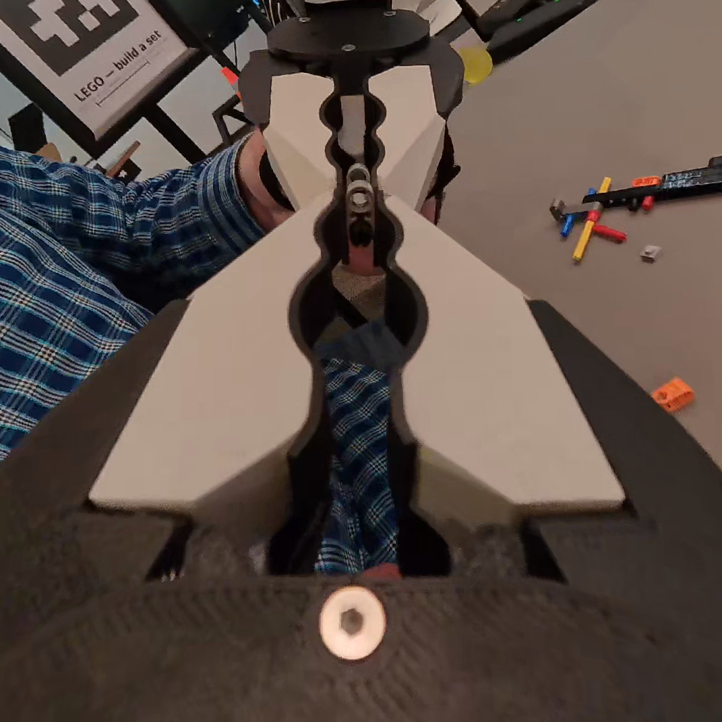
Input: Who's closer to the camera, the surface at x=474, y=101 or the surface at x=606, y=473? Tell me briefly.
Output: The surface at x=606, y=473 sits closer.
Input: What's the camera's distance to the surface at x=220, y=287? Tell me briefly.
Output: Roughly 9.6 centimeters from the viewpoint.
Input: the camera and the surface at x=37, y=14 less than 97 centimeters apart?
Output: Yes.
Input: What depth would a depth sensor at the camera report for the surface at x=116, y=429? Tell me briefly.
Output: The camera is 7.5 centimeters from the surface at x=116, y=429.
